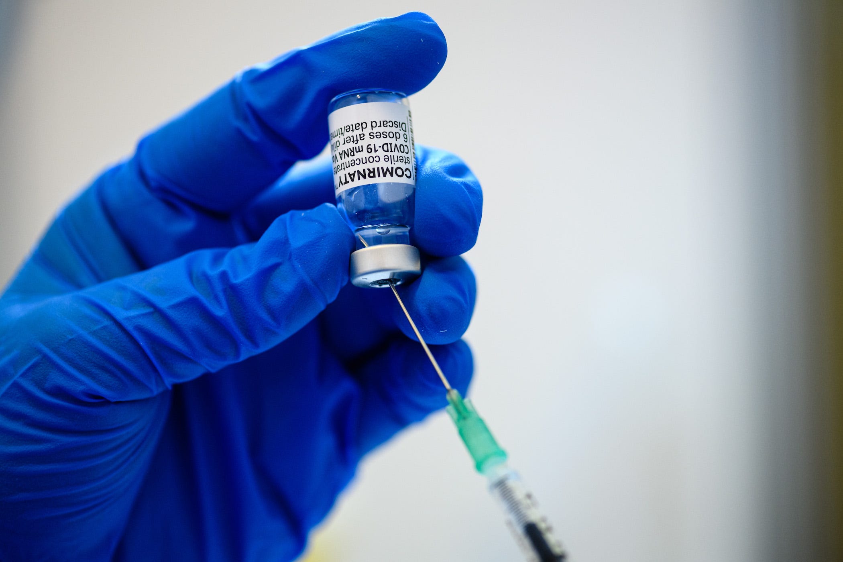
What's the spatial distance between the upside-down vial at (x=375, y=182) and the aluminum crimp cap at (x=384, y=265)? [centimetres] Leave out the unit.
Answer:
1.6
In this image, is the upside-down vial at (x=375, y=182) narrower than 4 centimetres? Write 1 for yes and 0 for no.
Answer:
1
How wide should I open the fingers to get around the white label on vial at (x=372, y=145)? [centimetres] Leave out the unit.
Answer:
1.6
Need depth of the aluminum crimp cap from the camera. [centimetres] Leave out the unit.
Answer:
11.7
Is it the aluminum crimp cap or the upside-down vial at (x=375, y=182) that's larger?
Answer:
upside-down vial
How far is the green needle hub from where the picture was taken? [centimetres] Leave out the unit.
Answer:
10.4
Give me the depth of the upside-down vial at (x=375, y=182). [centimetres] Leave out the unit.
Answer:
11.6
